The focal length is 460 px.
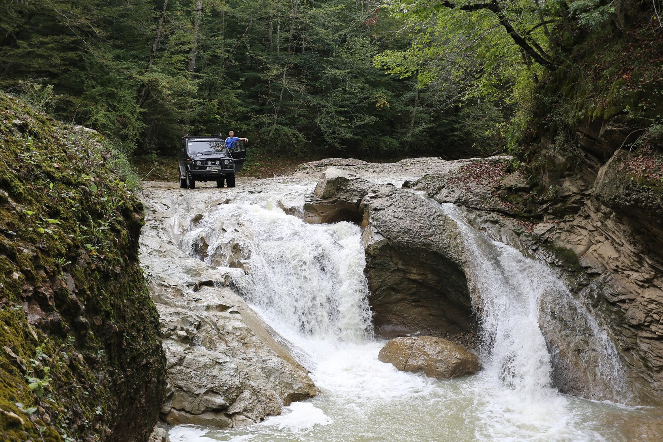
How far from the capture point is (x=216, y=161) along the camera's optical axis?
15.3 metres

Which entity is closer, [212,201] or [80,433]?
[80,433]

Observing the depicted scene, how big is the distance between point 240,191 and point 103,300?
1164 centimetres

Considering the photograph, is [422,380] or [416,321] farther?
[416,321]

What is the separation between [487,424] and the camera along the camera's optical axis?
7.39 m

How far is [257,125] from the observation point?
27188 mm

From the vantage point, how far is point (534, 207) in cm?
1182

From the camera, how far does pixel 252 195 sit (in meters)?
14.7

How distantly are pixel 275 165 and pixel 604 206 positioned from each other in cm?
1839

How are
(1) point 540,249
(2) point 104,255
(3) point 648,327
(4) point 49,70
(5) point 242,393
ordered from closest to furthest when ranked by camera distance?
(2) point 104,255 < (5) point 242,393 < (3) point 648,327 < (1) point 540,249 < (4) point 49,70

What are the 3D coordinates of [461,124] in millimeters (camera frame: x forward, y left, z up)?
(28844, -8212, 6137)

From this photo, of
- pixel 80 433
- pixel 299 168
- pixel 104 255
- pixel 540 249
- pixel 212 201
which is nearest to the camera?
pixel 80 433

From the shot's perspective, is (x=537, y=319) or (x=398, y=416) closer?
(x=398, y=416)

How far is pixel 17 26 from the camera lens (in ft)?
53.4

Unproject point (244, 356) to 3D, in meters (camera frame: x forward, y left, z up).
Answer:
(7.94, 1.52, -2.36)

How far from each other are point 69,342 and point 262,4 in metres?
26.2

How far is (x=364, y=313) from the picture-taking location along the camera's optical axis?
11.5 metres

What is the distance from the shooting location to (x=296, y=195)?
14.7m

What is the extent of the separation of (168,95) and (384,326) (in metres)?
13.9

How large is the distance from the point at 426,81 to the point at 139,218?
37.4 ft

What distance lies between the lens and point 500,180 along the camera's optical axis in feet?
42.6

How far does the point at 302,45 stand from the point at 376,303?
21.1m

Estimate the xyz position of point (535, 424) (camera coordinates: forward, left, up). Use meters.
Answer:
(7.50, -3.37, -3.35)
